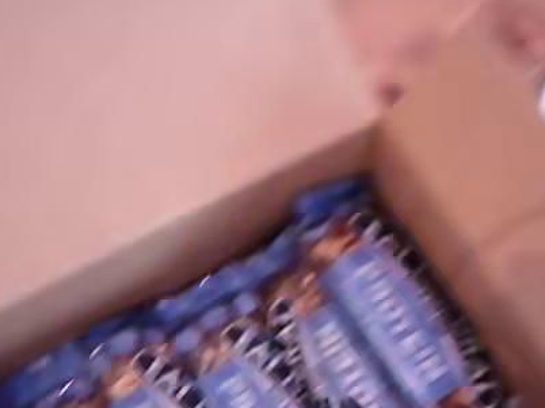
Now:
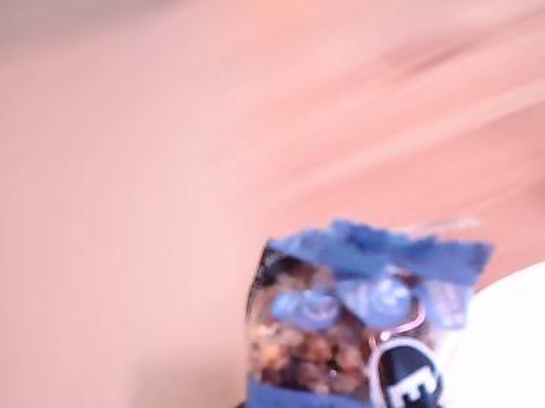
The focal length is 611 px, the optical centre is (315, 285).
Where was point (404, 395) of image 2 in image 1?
moved
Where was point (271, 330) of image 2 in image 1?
moved
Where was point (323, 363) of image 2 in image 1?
moved
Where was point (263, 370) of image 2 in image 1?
moved
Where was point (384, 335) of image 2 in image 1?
moved
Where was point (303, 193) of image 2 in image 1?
out of view
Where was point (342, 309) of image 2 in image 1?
moved
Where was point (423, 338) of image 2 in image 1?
moved
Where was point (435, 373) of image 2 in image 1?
moved
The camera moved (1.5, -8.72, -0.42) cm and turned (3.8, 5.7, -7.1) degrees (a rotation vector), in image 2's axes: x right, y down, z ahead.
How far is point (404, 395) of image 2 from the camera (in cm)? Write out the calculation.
Match in image 1: it moved, so can't triangulate
Estimated depth ~ 9.9 cm
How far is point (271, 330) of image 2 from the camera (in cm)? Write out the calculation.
Match in image 1: it moved, so can't triangulate
Estimated depth ~ 10.4 cm
